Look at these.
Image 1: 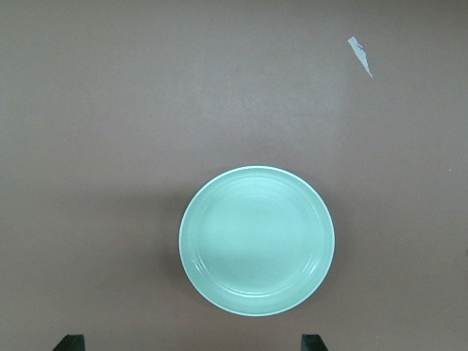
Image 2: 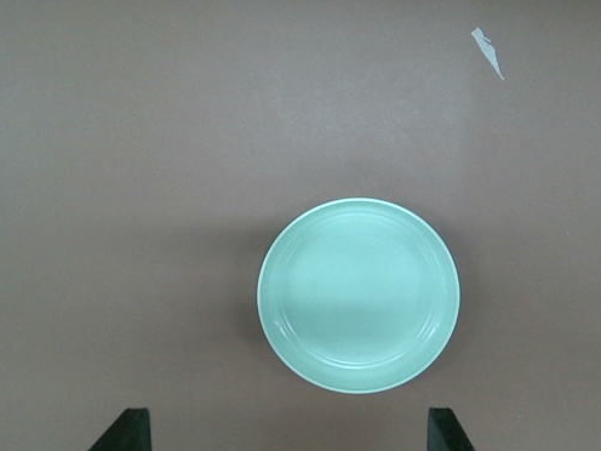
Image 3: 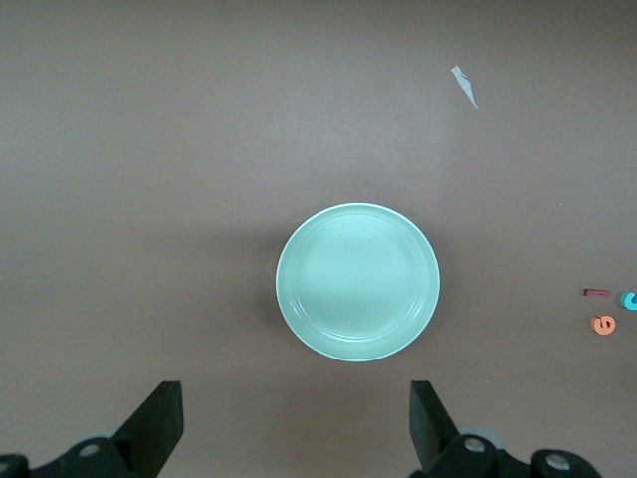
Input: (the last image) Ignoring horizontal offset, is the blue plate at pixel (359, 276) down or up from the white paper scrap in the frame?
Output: down
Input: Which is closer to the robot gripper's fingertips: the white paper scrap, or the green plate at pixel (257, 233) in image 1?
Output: green plate
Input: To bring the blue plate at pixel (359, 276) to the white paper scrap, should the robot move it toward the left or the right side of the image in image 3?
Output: right
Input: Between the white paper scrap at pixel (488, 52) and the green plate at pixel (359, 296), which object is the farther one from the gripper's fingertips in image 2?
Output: white paper scrap
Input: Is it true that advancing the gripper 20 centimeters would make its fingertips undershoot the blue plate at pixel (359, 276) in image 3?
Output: Yes
